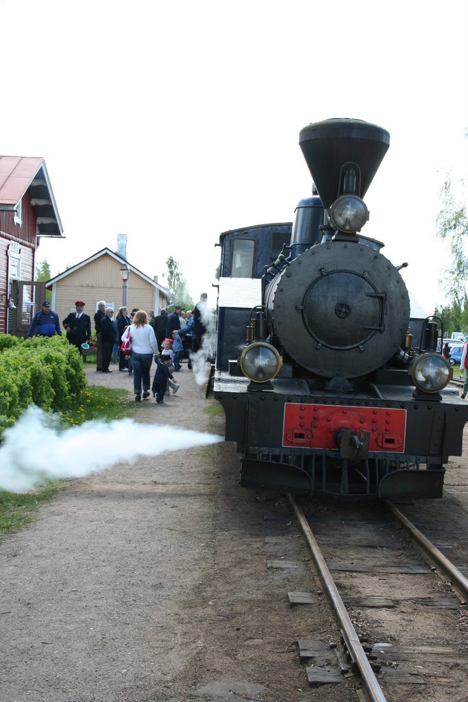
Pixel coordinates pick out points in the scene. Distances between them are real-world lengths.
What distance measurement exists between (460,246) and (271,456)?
24.1 m

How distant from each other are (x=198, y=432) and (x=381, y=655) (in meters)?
5.91

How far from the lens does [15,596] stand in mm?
3771

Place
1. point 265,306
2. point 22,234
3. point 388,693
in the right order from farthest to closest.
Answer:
point 22,234 → point 265,306 → point 388,693

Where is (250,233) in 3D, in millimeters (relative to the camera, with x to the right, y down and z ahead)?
(214, -1526, 8875)

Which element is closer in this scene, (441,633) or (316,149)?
(441,633)

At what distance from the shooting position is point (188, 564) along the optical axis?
4312mm

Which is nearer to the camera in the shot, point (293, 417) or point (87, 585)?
point (87, 585)

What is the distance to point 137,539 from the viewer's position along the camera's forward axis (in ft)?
15.7

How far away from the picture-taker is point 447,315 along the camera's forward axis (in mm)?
30531

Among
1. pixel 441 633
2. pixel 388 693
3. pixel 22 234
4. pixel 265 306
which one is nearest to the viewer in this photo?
pixel 388 693

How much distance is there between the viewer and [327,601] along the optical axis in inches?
145

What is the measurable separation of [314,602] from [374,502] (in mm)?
2509

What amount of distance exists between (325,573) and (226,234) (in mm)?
5794

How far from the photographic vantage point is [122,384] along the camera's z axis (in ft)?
43.8

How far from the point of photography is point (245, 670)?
298 cm

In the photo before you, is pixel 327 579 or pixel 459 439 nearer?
pixel 327 579

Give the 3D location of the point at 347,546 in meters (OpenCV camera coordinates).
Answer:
(0.79, 1.36, 4.75)

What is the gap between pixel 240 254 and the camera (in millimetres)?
8938

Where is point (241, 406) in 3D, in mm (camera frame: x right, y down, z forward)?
(57, 416, 5152)

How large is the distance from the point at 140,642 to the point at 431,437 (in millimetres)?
2862

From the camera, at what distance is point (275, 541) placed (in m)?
4.80

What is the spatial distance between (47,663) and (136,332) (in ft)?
27.1
